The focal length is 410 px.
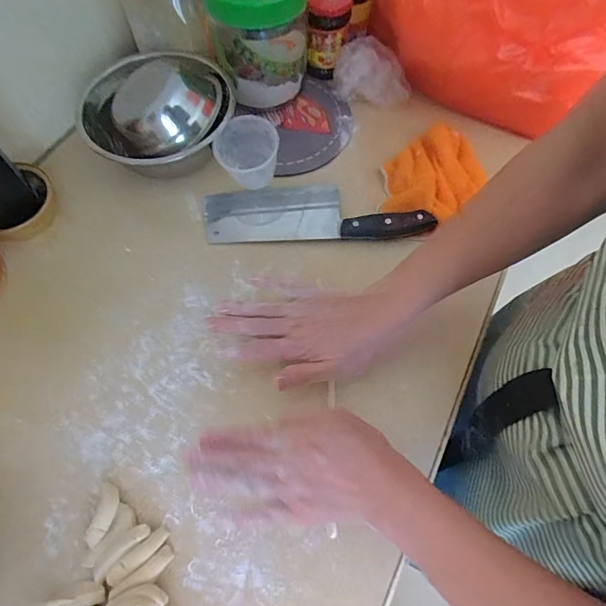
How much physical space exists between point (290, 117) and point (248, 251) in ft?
0.727

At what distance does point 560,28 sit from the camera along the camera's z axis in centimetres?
40.8

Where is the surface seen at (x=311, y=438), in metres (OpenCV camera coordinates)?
(0.007, 0.107, 0.324)

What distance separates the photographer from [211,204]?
0.506 metres

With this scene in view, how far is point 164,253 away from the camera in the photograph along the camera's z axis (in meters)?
0.481

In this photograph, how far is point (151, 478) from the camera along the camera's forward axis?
14.91 inches

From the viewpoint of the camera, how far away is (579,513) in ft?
0.921

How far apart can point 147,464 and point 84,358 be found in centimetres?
13.0

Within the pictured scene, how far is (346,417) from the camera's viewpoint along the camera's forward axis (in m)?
0.334

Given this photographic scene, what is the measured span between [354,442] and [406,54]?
1.620ft

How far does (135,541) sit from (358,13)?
0.692 metres

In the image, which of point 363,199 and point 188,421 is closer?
point 188,421

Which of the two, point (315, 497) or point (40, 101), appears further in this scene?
point (40, 101)

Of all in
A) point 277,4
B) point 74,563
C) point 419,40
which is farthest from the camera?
point 419,40

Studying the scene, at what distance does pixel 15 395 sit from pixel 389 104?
578 millimetres

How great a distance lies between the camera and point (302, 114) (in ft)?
1.912

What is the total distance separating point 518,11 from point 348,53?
0.219 m

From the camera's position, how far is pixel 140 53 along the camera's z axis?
0.555 meters

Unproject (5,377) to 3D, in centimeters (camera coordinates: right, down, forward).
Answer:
(-29.6, 7.4, 40.8)

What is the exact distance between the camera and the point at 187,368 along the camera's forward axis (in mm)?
424

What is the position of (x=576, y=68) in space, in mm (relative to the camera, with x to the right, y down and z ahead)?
(312, -267, 468)

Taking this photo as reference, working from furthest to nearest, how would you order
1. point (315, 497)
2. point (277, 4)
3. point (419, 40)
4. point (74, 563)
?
1. point (419, 40)
2. point (277, 4)
3. point (74, 563)
4. point (315, 497)

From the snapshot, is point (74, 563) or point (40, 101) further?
point (40, 101)
